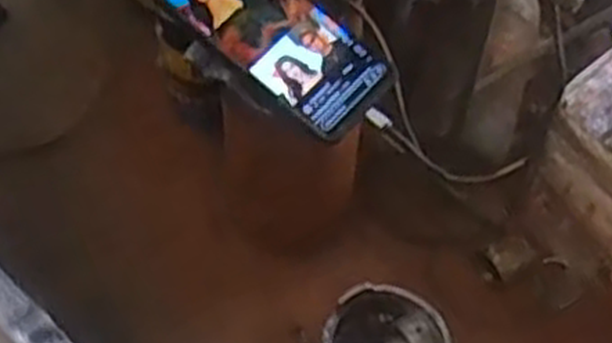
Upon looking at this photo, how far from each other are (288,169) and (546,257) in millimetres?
260

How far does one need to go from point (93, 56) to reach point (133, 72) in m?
0.044

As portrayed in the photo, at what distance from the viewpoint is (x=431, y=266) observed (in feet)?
2.617

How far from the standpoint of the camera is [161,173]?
0.839 metres

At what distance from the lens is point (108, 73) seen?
2.933 feet

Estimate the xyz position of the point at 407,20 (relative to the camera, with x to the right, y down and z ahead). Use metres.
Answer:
(0.097, -0.144, 0.894)

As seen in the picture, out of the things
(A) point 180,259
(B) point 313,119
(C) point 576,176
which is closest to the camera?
(B) point 313,119

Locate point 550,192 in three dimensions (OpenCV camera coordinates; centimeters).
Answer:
(20.0, 1.8, 76.2)

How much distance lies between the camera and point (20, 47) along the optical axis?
913 mm

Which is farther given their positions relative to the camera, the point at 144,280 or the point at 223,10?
the point at 144,280

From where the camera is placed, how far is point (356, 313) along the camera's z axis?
73.9cm

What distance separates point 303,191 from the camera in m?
0.695

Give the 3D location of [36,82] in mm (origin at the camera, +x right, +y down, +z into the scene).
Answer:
(-258, -85, 895)

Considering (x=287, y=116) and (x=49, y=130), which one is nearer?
(x=287, y=116)

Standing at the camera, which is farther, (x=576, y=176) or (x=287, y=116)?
(x=576, y=176)

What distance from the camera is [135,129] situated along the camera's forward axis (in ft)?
2.835

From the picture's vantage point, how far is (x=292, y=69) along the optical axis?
640mm

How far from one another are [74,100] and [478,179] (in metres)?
0.385

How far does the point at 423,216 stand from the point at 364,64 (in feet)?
0.708

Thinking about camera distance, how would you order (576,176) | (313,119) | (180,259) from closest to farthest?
(313,119)
(576,176)
(180,259)

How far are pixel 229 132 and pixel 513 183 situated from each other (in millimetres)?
255

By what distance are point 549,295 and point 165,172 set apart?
35.3 cm

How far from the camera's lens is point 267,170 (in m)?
0.697
